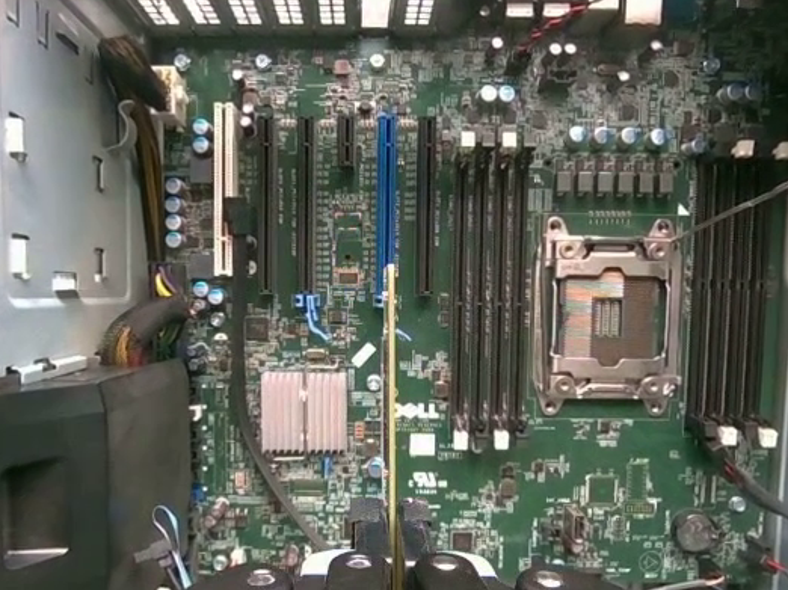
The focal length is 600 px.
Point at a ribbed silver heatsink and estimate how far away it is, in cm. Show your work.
Location: (304, 411)
Endpoints: (263, 411), (346, 411)
Apparent size = 346 − 263 = 83 px
True size ≈ 4.3 cm
Distance from the camera = focal length × true size ÷ apparent size = 600 × 4.3 ÷ 83 = 31.1 cm
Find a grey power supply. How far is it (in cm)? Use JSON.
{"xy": [40, 162], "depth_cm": 20.5}
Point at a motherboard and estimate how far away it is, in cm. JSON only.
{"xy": [628, 494], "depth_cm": 31.8}
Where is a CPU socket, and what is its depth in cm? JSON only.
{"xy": [606, 316], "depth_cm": 30.9}
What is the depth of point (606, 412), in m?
0.315
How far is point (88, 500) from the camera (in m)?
0.196
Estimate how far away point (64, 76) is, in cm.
22.1
